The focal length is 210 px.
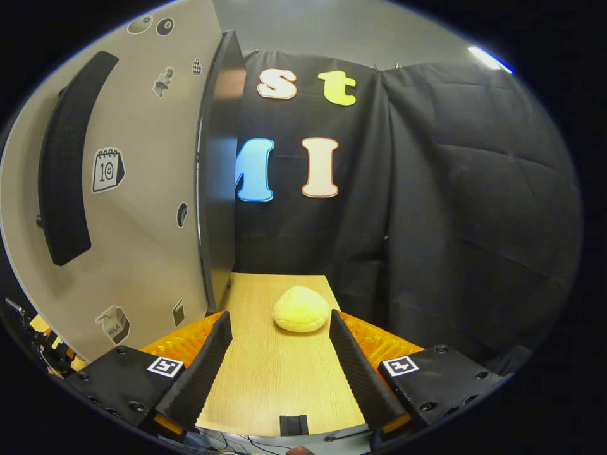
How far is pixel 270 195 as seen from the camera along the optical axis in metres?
0.794

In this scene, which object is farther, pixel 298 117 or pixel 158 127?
pixel 298 117

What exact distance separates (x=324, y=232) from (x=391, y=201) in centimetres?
33.9

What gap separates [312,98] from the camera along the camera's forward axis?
2.438 feet

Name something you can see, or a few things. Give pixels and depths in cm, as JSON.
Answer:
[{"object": "door", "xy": [127, 189], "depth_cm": 12.5}]

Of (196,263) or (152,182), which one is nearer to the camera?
(152,182)

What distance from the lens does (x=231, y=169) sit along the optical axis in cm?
54.1

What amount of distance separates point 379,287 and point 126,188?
0.988 m

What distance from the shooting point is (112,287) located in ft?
0.342

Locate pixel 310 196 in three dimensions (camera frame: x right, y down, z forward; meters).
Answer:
(0.029, -0.145, 0.830)

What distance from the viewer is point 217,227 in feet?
1.370

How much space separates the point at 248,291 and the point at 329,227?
458 mm

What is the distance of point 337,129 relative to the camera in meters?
0.796

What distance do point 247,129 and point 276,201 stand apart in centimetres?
36.8

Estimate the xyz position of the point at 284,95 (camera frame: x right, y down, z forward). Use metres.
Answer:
(-0.063, -0.669, 0.710)

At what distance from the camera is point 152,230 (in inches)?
7.00

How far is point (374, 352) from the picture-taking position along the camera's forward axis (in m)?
0.083
